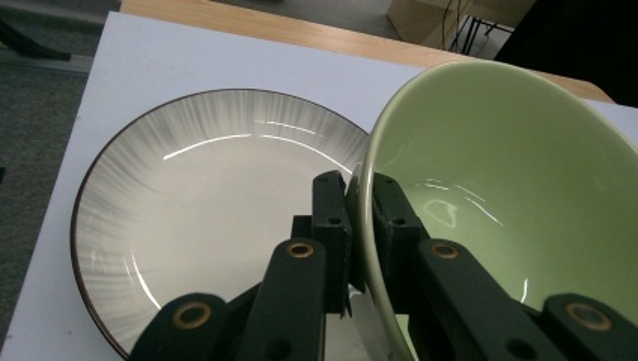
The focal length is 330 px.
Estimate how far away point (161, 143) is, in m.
0.184
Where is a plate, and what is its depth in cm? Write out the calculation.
Pixel: (196, 190)
Edge pixels: (75, 274), (338, 116)
Size in the image = sqrt((338 - 75)^2 + (274 - 116)^2) = 307 px
True size: about 16.9 cm
Distance from the camera = focal length * true size / size in the image = 330 * 16.9 / 307 = 18.2 cm
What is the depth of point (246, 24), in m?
0.353
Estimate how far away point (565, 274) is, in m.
0.116
